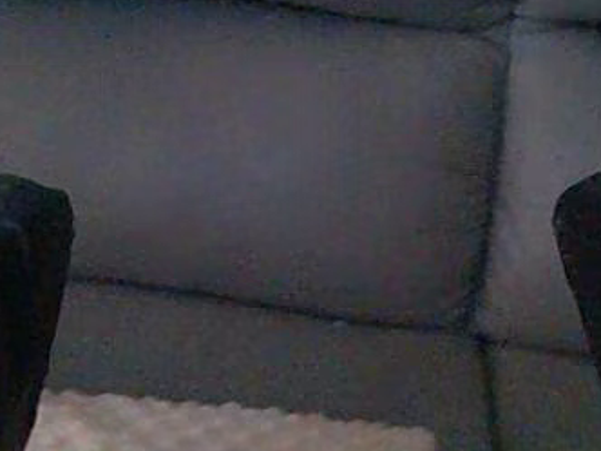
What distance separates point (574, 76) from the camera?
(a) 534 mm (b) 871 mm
a
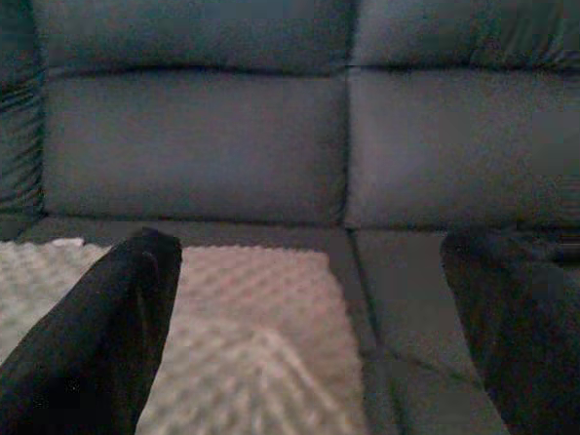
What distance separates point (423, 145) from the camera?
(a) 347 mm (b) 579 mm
b
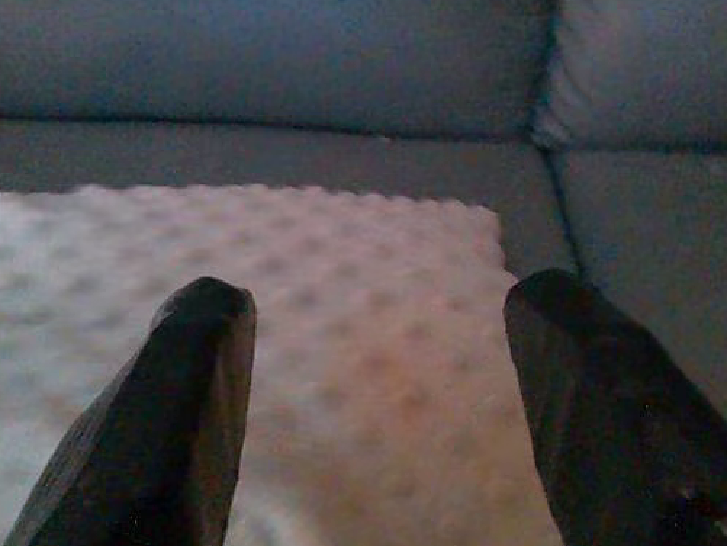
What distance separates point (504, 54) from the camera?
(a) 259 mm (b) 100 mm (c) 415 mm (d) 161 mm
c
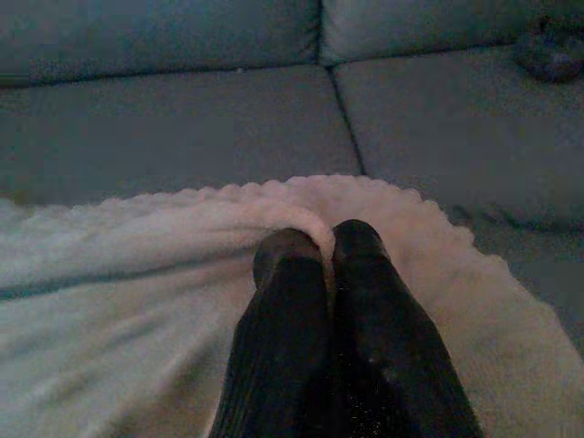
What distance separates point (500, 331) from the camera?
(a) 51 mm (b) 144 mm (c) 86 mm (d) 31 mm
c
